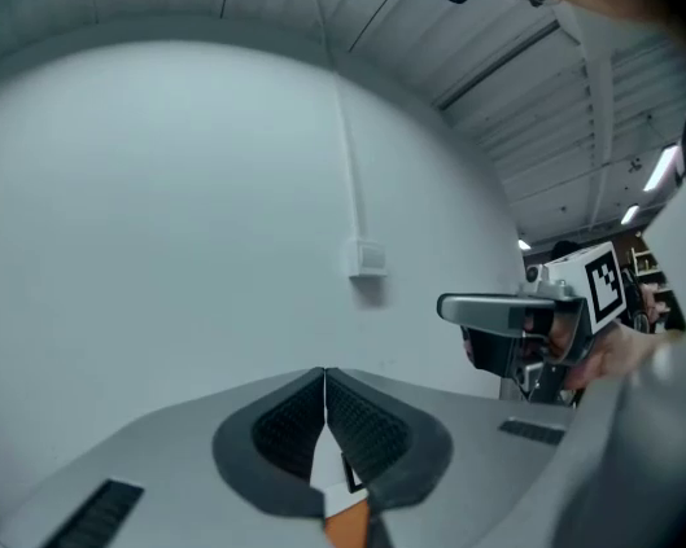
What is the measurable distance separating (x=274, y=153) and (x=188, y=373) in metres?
0.515

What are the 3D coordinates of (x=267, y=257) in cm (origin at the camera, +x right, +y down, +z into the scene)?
(-15.1, -3.5, 37.4)

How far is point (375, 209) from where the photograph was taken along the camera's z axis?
0.556 m

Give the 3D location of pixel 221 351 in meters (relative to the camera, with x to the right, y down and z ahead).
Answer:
(-0.218, 0.143, 0.299)

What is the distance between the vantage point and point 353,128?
23.01 inches

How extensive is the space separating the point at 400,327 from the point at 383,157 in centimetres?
56.3

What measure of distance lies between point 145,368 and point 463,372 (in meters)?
0.978

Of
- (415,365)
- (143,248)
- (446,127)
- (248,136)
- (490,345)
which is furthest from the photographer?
(446,127)

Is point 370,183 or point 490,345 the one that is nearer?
point 490,345

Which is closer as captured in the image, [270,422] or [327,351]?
[270,422]

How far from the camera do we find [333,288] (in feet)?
1.451

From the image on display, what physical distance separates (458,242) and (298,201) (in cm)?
70.2

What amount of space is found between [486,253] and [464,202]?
301 mm

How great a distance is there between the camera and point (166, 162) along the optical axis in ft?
0.918

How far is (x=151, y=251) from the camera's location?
0.835 ft

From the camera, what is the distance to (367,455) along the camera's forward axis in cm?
6.7

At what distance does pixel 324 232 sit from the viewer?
0.454m

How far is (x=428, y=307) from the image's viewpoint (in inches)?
24.03

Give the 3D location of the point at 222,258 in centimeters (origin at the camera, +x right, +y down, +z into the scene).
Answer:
(-22.6, -3.0, 32.6)

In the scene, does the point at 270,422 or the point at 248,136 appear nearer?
the point at 270,422

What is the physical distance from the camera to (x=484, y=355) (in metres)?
0.175

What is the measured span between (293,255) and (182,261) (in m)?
0.221

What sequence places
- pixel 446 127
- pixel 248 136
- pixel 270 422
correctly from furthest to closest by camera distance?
pixel 446 127 → pixel 248 136 → pixel 270 422
